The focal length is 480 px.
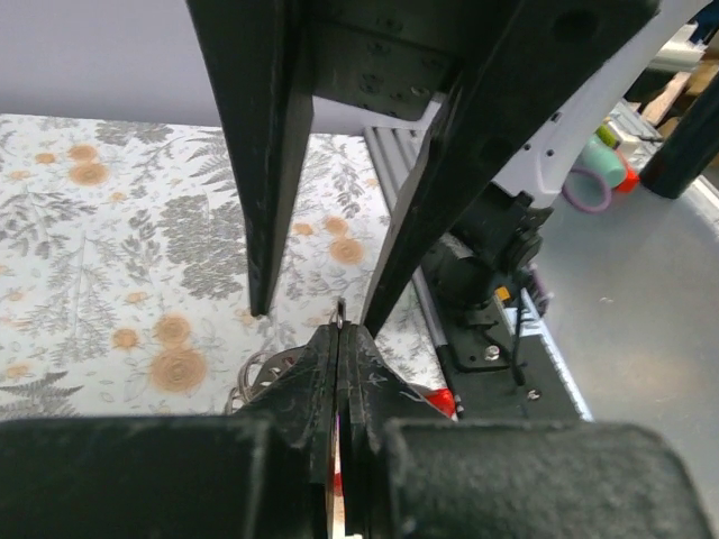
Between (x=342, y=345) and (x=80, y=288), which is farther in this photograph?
(x=80, y=288)

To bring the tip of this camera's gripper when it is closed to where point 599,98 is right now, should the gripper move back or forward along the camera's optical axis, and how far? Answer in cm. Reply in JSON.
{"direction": "forward", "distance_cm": 20.8}

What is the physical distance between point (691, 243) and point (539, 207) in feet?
1.449

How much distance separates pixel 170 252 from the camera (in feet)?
1.601

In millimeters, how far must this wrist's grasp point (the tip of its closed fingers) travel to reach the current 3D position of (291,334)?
310

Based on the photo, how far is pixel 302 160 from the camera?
15.1 centimetres

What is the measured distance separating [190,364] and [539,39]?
385mm

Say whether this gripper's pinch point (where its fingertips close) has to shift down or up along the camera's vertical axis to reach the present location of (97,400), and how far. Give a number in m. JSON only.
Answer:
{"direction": "down", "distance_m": 0.082}

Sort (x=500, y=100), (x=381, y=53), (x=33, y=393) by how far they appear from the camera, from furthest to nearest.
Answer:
(x=33, y=393) > (x=381, y=53) > (x=500, y=100)

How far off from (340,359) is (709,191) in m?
0.938

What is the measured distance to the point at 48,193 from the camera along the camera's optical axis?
50.7cm

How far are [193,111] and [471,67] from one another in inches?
24.71

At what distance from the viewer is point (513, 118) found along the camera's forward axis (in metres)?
0.105

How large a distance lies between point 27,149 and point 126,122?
0.392ft

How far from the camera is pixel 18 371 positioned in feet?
1.223

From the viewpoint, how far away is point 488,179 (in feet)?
0.385

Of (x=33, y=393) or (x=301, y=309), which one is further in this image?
(x=301, y=309)

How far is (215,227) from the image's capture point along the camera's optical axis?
1.720 ft

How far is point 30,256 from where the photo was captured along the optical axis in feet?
1.470

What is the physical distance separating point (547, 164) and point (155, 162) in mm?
442

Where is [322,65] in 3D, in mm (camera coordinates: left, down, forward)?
(11, -61, 145)

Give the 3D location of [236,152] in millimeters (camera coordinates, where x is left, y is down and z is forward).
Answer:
(31, -29, 120)

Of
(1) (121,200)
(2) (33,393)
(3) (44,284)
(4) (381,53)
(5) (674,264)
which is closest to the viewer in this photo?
(4) (381,53)

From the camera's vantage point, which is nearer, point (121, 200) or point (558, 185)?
point (558, 185)

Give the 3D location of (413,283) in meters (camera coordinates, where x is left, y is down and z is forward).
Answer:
(-0.059, 0.015, 0.529)

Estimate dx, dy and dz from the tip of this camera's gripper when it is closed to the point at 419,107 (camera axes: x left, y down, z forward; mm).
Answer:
(-24, -72, 7)

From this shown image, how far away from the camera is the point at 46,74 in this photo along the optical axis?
58.0cm
